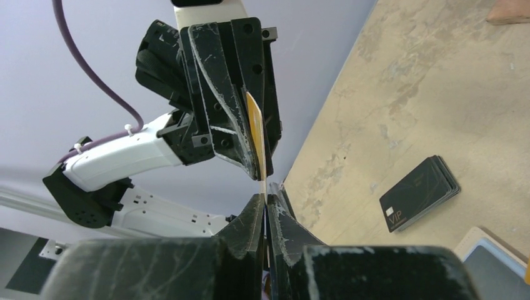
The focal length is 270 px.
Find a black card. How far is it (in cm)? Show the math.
Position in the image: (424, 187)
Edges: (382, 212), (442, 173)
Size in the image = √((442 − 382)² + (212 − 173)²) = 72 px
True size ≈ 8.9 cm
Depth = focal length × true size / size in the image = 270 × 8.9 / 72 = 33.4 cm
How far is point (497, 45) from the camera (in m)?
0.299
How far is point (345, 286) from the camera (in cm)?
3.0
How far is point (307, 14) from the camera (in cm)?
69.4
